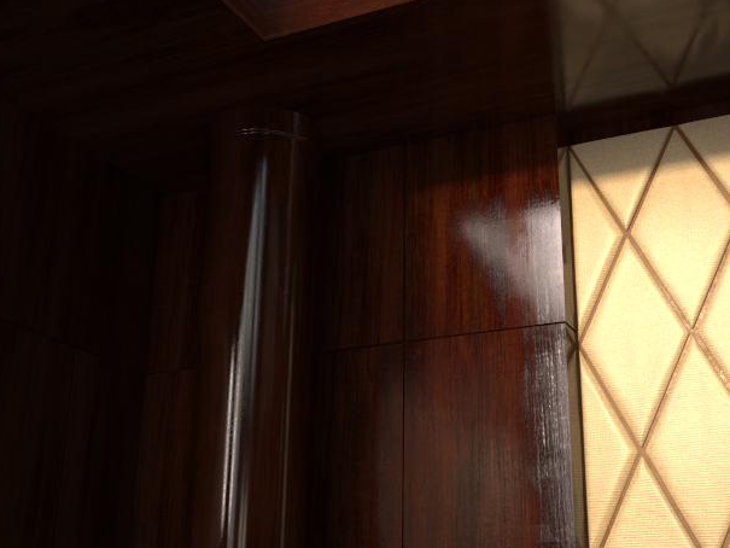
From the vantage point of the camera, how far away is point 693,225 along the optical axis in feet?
9.15

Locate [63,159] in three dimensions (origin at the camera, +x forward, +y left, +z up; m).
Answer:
(3.13, 0.88, 0.33)

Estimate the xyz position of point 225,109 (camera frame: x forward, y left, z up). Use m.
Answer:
(3.00, 0.39, 0.46)

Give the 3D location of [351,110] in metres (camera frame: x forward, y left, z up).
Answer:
(2.99, 0.04, 0.46)

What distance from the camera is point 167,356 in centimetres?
333

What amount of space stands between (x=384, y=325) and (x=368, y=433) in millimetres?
308

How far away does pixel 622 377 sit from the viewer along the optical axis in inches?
108

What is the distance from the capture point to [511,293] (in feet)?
9.40

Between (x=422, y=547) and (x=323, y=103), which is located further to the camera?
(x=323, y=103)

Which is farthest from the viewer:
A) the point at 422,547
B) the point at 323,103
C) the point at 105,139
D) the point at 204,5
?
the point at 105,139

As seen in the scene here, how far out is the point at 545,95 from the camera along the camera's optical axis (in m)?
2.89

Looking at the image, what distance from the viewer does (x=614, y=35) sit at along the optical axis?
2616mm

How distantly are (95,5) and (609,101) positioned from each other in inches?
53.8

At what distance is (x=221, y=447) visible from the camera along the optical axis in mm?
2669

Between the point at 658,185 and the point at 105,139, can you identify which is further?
the point at 105,139

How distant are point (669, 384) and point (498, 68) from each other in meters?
0.92

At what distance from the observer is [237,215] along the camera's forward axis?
9.46 ft

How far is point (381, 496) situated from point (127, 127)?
1283 mm

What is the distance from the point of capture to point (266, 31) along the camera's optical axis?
106 inches

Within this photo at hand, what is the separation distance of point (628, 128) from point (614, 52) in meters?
0.37

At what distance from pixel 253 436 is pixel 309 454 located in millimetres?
353

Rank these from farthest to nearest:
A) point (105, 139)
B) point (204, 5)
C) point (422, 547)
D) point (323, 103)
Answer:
point (105, 139)
point (323, 103)
point (422, 547)
point (204, 5)

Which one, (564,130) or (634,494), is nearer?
(634,494)
